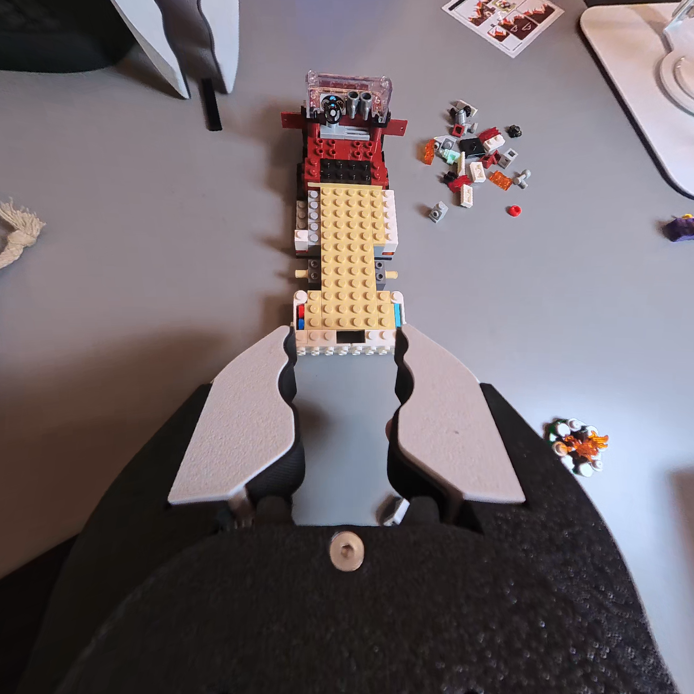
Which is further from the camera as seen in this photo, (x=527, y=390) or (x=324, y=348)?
(x=527, y=390)

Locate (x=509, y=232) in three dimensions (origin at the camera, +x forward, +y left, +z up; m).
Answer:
(0.216, -0.121, 0.085)

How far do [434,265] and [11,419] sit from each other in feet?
0.864

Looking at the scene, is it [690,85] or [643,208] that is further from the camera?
[690,85]

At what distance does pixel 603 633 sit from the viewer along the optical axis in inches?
1.71

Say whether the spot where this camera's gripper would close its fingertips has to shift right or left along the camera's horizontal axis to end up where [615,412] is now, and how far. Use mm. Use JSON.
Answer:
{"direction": "right", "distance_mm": 173}

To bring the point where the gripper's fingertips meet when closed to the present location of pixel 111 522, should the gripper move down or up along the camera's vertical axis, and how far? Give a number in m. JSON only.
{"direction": "down", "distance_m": 0.043}

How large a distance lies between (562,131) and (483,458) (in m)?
0.312

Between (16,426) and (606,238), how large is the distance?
15.73 inches

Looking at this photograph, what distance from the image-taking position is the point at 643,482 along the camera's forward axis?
17.7 centimetres

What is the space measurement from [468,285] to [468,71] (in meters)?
0.207

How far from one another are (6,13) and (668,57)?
0.537 m

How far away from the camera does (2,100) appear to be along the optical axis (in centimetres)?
20.5

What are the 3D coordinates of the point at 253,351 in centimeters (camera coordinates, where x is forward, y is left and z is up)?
(10.7, 3.4, -0.2)

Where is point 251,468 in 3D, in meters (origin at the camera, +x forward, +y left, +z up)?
(0.067, 0.022, -0.028)

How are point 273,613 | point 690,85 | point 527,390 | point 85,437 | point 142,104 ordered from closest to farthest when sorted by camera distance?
point 273,613 → point 85,437 → point 527,390 → point 142,104 → point 690,85

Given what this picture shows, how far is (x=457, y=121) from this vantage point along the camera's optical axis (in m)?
0.232

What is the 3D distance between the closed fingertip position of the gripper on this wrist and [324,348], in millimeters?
26

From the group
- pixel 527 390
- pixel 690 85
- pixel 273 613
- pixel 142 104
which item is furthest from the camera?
pixel 690 85

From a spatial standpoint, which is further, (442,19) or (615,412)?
(442,19)

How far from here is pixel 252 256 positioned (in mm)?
193

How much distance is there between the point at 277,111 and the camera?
0.225 m

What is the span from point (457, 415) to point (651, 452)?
19.5 cm

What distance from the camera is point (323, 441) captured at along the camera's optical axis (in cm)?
16.7

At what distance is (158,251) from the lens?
0.188m

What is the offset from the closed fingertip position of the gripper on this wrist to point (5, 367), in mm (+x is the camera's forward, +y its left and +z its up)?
(18, 189, -20)

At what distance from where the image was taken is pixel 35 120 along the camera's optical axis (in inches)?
8.01
